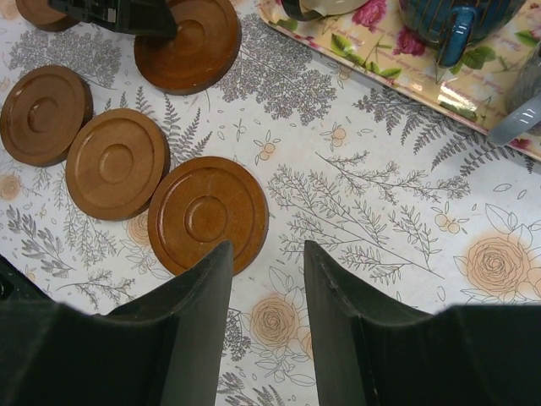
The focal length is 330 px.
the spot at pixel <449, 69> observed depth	26cm.
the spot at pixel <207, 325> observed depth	9cm.
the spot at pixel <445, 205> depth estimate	25cm.
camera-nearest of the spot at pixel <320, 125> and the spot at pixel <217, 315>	The spot at pixel <217, 315>.
